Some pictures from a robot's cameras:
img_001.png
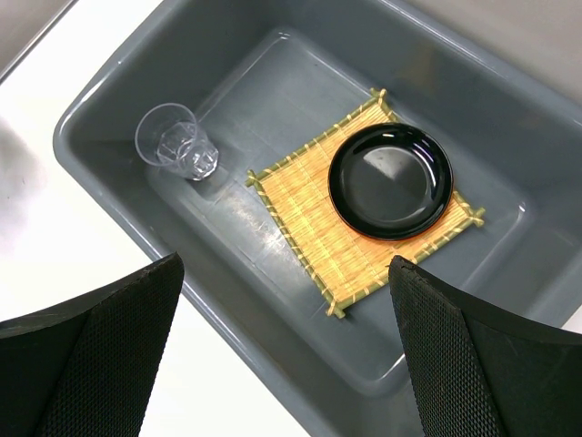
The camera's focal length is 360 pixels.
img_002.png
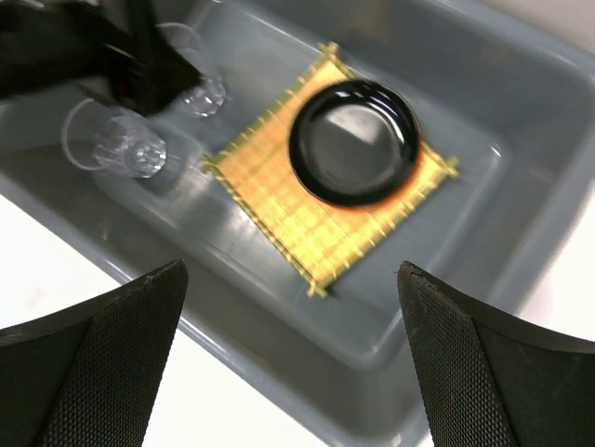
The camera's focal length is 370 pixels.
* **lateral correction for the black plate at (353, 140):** right
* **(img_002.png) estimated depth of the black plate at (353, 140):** 431 mm
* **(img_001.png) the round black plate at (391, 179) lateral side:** right
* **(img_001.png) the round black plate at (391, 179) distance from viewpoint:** 456 mm
